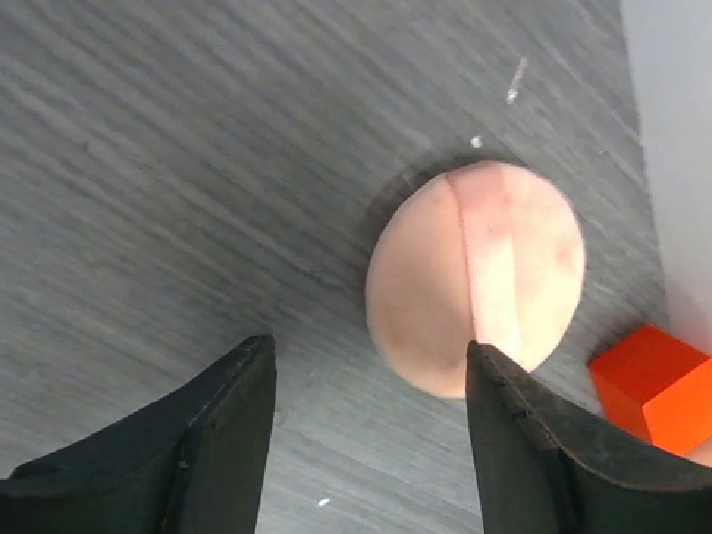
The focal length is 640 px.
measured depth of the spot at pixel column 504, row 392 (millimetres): 107
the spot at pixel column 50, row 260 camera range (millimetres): 133
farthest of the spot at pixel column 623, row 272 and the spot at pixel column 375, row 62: spot at pixel column 623, row 272
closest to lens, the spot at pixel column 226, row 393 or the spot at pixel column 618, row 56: spot at pixel column 226, row 393
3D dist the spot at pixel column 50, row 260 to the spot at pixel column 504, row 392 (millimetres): 95
